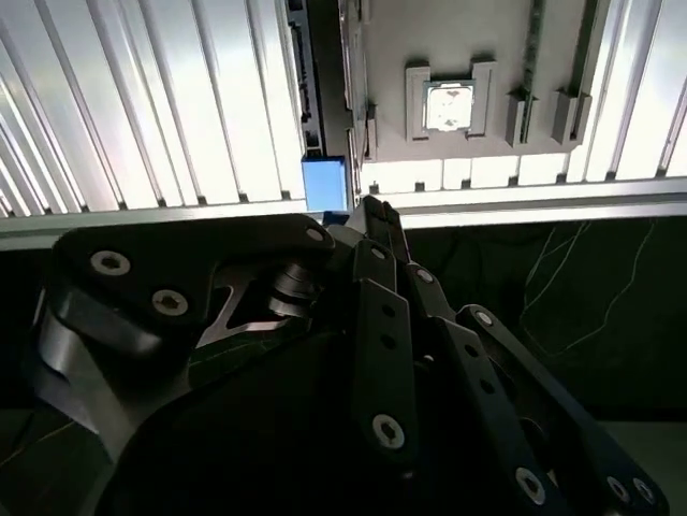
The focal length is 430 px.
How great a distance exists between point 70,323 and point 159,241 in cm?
2.2

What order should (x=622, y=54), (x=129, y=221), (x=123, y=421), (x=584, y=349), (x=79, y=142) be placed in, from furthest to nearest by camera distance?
(x=584, y=349)
(x=129, y=221)
(x=79, y=142)
(x=622, y=54)
(x=123, y=421)

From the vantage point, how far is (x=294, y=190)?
0.381 m

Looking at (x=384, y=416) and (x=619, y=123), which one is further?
(x=619, y=123)

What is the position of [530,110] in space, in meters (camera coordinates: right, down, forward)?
(0.134, -0.104, 0.300)

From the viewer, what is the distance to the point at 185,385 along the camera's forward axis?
0.240ft

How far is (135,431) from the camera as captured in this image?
0.199 ft

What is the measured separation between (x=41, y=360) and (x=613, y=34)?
377mm

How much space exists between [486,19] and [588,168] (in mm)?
151

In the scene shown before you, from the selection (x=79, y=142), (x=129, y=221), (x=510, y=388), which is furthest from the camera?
(x=129, y=221)

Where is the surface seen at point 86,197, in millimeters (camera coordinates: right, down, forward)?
(-242, -56, 399)

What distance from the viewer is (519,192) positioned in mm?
368

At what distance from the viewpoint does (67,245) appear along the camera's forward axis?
0.235 feet

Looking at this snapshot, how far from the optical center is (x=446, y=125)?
1.054ft

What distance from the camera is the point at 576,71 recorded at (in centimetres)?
30.0

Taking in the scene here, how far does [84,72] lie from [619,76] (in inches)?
16.34

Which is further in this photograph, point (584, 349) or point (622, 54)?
point (584, 349)

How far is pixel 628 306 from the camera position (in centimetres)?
144.4

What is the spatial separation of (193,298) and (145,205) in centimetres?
36.5

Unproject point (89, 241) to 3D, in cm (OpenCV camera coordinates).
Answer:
(-4.5, -0.3, 7.5)

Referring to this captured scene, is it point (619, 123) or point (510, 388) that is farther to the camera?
point (619, 123)

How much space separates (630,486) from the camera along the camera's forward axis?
0.081 meters

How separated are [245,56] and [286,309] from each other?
27.6 cm
